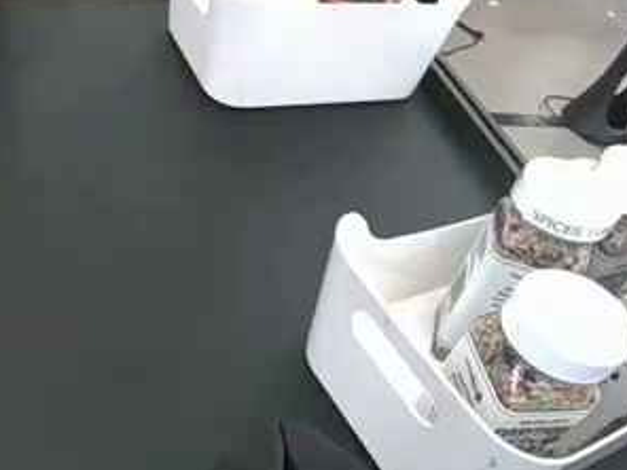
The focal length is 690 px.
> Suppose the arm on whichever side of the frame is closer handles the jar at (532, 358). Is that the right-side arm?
Yes.
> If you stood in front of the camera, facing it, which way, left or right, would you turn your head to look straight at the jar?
Left.
